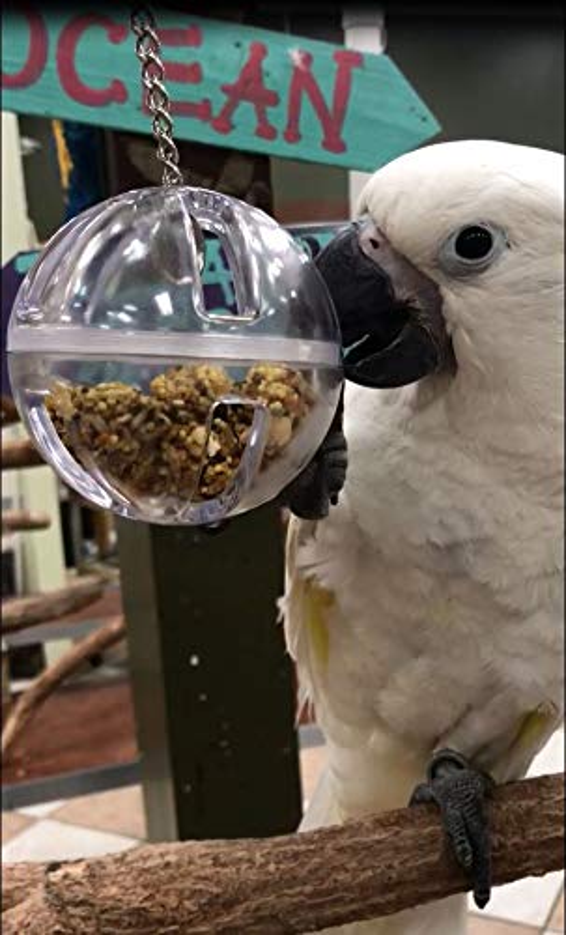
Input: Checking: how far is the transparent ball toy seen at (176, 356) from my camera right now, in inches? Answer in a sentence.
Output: Relative to the camera, the transparent ball toy seen at (176, 356) sits at a depth of 20.5 inches.
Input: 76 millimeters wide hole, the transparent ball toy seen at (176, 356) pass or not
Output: no
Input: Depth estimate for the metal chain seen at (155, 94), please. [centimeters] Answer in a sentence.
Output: Seen from the camera, the metal chain seen at (155, 94) lies at a depth of 56.5 centimeters.
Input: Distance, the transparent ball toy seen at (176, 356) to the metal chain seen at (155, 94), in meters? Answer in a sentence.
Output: The estimated distance from the metal chain seen at (155, 94) to the transparent ball toy seen at (176, 356) is 0.111 meters.
